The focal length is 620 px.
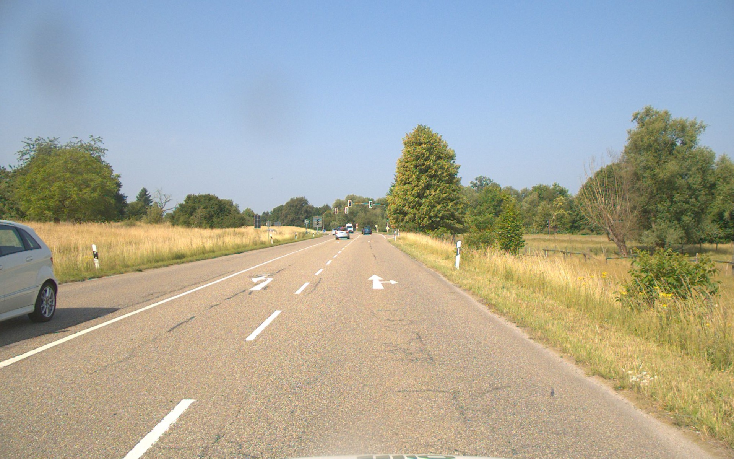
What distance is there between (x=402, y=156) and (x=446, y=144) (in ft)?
19.6

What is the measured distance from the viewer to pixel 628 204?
71557 millimetres

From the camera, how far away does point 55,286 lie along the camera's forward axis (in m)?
10.2

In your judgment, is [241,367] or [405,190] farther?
[405,190]

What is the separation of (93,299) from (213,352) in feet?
23.5

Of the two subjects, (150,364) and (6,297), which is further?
(6,297)

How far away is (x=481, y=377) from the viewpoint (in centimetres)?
634

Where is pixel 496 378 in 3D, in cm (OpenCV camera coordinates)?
(126, 149, 632)

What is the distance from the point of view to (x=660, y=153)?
244ft

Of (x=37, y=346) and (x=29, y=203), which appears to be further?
(x=29, y=203)

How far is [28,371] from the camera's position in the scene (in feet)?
21.4

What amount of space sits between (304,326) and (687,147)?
81.3 meters

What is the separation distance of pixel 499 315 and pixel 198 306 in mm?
5734

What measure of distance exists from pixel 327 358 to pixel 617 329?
537 cm

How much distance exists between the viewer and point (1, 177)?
7320cm

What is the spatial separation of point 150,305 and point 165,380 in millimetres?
6355

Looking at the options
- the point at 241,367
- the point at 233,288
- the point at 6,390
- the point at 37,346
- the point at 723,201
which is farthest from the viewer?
the point at 723,201

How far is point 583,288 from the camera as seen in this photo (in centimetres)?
1271

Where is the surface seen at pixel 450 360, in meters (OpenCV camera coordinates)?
(0.90, 1.48, 7.13)

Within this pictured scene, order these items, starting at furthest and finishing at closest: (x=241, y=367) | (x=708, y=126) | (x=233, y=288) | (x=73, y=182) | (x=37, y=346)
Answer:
(x=708, y=126)
(x=73, y=182)
(x=233, y=288)
(x=37, y=346)
(x=241, y=367)

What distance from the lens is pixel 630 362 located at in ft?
22.2

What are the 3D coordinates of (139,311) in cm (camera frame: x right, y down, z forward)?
(-421, 148, 1114)

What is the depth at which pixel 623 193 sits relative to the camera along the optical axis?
243 ft
